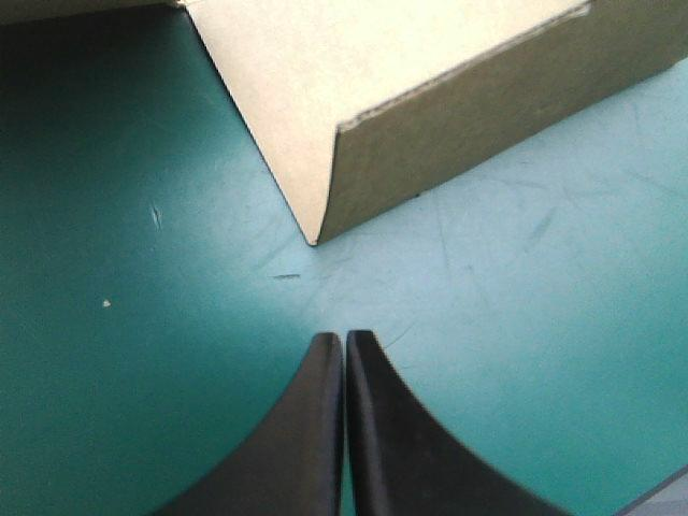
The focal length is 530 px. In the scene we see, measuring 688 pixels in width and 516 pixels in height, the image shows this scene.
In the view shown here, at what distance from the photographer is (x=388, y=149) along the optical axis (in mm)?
125

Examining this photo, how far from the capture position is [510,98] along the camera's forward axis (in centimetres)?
14.1

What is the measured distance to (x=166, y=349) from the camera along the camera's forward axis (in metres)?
0.179

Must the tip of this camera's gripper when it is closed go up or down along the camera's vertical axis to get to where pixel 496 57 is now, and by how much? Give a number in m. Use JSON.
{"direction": "up", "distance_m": 0.066}

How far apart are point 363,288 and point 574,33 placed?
0.108 meters

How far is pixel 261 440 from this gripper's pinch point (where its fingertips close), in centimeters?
4.6

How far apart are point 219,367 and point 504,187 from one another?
12.7 centimetres

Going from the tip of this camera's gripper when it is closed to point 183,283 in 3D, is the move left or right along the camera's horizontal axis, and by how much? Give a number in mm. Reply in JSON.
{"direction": "left", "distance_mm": 56}

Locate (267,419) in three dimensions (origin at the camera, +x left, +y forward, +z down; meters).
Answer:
(0.011, 0.082, 0.029)

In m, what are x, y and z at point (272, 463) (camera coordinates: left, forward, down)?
(0.009, 0.069, 0.030)

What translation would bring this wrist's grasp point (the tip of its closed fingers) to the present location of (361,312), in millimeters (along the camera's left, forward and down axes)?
(-6, 72, -2)

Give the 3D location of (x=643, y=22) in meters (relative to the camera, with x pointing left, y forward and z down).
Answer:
(-0.078, 0.138, -0.054)

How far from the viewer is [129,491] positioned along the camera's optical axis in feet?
0.557

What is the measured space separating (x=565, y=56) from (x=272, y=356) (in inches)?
5.04

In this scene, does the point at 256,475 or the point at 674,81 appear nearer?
the point at 256,475

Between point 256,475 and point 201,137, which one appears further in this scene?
point 201,137

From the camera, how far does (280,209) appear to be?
0.195 m

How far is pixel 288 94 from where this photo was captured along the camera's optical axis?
20.4 cm

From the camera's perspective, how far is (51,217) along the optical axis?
182 millimetres

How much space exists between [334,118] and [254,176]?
0.039m

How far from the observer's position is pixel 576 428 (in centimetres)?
19.6

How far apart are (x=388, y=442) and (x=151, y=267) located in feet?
0.434

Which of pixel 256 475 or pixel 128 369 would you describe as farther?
pixel 128 369

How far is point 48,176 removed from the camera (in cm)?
18.5

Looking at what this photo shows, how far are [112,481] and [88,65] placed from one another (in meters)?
0.143
